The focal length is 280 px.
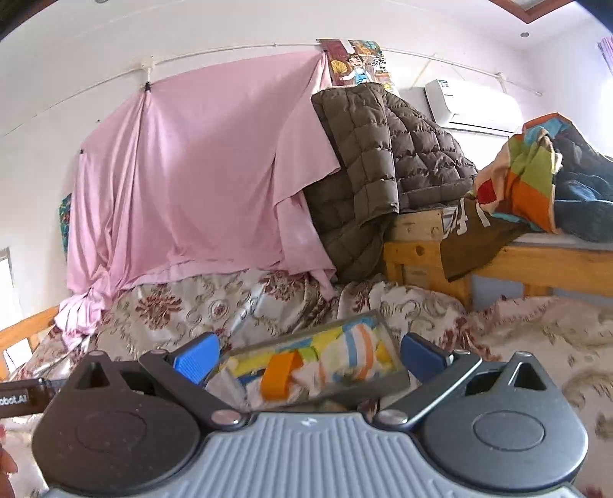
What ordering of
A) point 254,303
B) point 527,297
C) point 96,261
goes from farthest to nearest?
point 96,261 → point 254,303 → point 527,297

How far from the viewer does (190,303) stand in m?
0.729

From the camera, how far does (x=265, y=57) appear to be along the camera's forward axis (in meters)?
1.135

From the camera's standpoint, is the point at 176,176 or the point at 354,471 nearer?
the point at 354,471

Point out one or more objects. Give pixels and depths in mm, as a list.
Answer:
- brown quilted jacket (383, 161): 678 mm
- pink sheet (199, 164): 1056 mm
- colourful blanket (525, 172): 320 mm
- striped cloth (345, 353): 354 mm

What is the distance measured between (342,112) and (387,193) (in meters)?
0.320

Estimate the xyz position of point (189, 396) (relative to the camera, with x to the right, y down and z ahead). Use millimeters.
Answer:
(-31, 33, 62)

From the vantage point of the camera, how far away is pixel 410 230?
2.224ft

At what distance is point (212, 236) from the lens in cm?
105.9

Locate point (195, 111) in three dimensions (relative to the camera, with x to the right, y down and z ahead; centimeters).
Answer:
(-51.5, -69.4, 106.9)

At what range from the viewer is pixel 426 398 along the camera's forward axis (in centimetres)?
6.2

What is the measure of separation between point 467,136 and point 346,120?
1.168m

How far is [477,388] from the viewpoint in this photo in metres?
0.072

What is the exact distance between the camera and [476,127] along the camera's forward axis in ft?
4.599

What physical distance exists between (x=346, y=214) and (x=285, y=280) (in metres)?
0.264

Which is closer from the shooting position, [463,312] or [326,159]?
[463,312]

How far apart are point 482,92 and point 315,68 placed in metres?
1.049

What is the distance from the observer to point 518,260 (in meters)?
0.346
